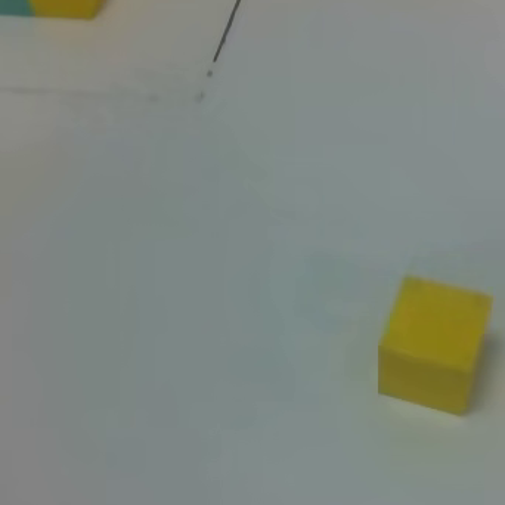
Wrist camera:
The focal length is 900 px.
Q: At what distance from the camera does the yellow cube at pixel (431, 343) appear (cm)? Digits only.
A: 37.2
Q: How wide does the hand have to open to take the yellow cube at pixel (431, 343) (cm)? Digits only.
A: 4.0
